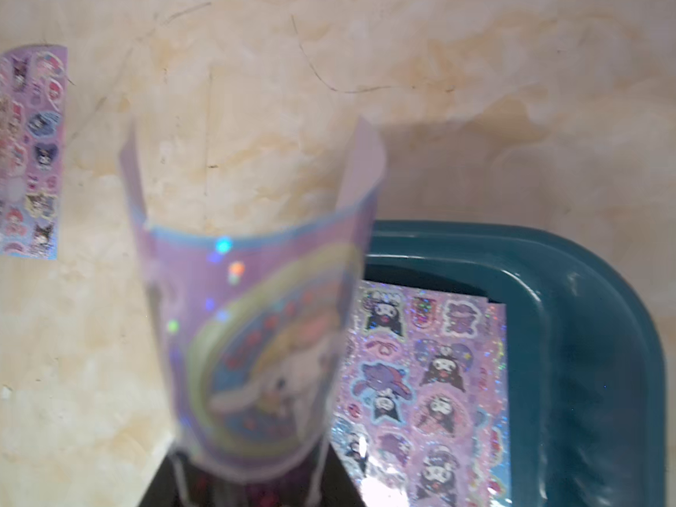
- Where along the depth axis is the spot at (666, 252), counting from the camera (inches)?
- 9.1 in or so.
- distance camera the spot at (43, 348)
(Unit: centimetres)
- The camera is 28.9 cm from the spot at (43, 348).
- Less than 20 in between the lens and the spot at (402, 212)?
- yes
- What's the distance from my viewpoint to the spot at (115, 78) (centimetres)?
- About 26.8 cm.
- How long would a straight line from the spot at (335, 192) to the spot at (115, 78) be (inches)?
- I get 7.7 in.
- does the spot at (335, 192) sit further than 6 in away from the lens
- yes
